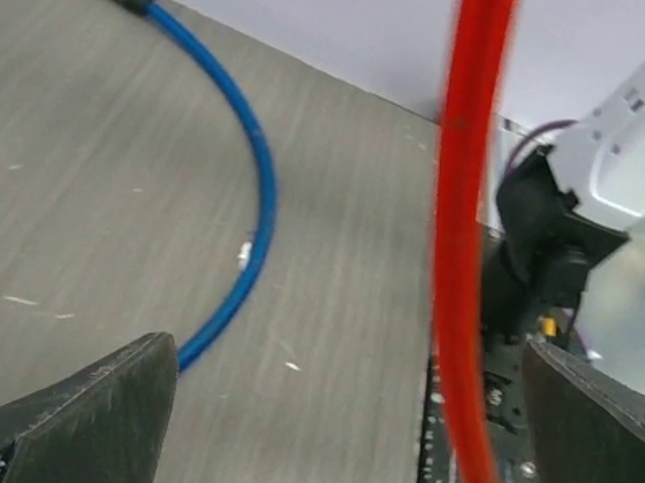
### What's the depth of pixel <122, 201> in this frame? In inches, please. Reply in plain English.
Pixel <122, 201> is at a depth of 18.1 inches.

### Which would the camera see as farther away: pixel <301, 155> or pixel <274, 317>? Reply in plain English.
Between pixel <301, 155> and pixel <274, 317>, the one lying at greater depth is pixel <301, 155>.

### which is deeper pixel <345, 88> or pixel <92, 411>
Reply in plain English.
Depth comparison of pixel <345, 88> and pixel <92, 411>: the farther is pixel <345, 88>.

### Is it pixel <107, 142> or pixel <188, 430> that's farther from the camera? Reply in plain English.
Looking at pixel <107, 142> and pixel <188, 430>, the one further back is pixel <107, 142>.

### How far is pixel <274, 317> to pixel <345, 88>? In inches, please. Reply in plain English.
Pixel <274, 317> and pixel <345, 88> are 12.2 inches apart.

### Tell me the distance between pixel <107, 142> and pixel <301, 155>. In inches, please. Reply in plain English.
The straight-line distance between pixel <107, 142> and pixel <301, 155> is 6.4 inches.

